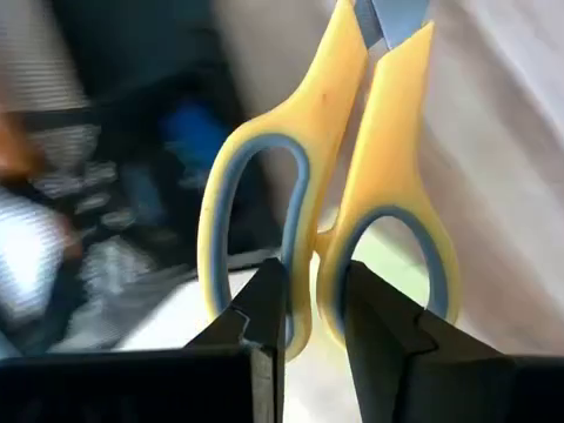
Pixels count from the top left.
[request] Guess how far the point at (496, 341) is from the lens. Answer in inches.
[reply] 8.1 in
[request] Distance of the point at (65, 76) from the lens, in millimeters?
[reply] 228 mm
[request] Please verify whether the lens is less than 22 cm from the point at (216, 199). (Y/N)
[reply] Y
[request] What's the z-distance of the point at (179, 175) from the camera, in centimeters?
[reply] 22.0 cm
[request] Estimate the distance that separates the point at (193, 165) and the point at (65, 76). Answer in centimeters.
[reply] 9.6 cm
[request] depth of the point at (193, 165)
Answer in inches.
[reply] 8.5 in
